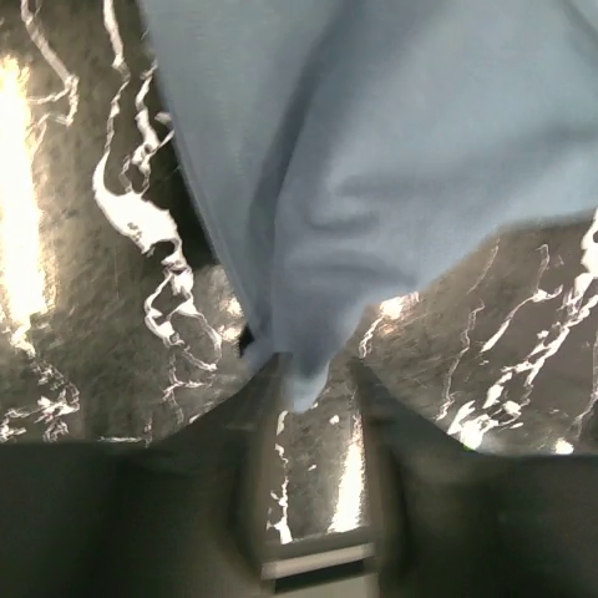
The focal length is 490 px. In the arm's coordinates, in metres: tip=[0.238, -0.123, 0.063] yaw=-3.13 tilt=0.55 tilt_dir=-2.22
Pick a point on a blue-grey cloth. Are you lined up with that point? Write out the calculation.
Blue-grey cloth: at (361, 137)
Where the gripper would land: (300, 338)
Gap right in the image ≈ 0.024 m
Gap up in the image ≈ 0.064 m
Image right, in the arm's axes = (cos(yaw), sin(yaw)) = (cos(-3.13), sin(-3.13)) = (-1.000, -0.012)
Image up, in the arm's axes = (-sin(yaw), cos(yaw)) = (0.012, -1.000)
Move = gap right · image right + gap up · image up = 0.024 · (-1.000, -0.012) + 0.064 · (0.012, -1.000) = (-0.023, -0.064) m
Goal = tip + move = (0.238, -0.123) + (-0.023, -0.064) = (0.215, -0.187) m
Distance to move = √((-0.023)² + (-0.064)²) = 0.068 m
Lined up (within 0.02 m)? 0.068 ≥ 0.02, so no
